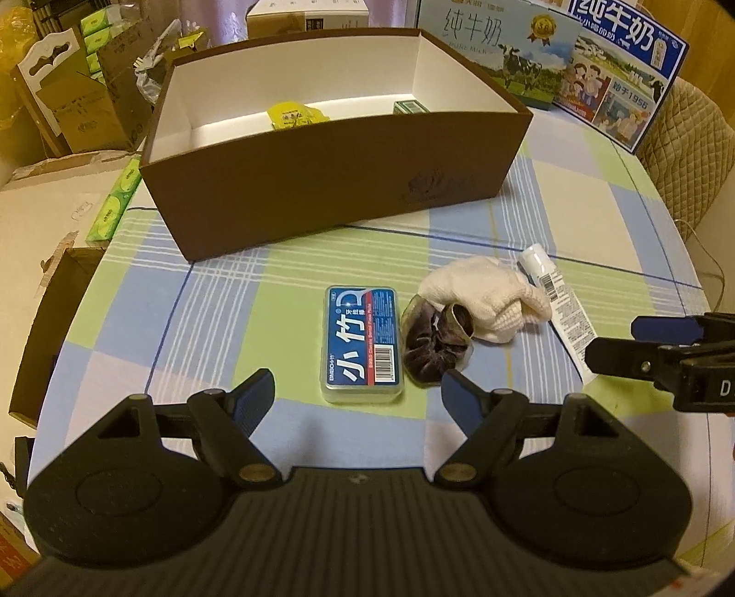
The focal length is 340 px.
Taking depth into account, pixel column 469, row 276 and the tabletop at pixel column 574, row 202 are 10.0 inches apart.
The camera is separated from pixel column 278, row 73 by 15.0 inches.
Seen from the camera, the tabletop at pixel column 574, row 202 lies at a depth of 14.8 inches.
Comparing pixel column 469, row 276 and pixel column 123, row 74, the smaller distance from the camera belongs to pixel column 469, row 276.
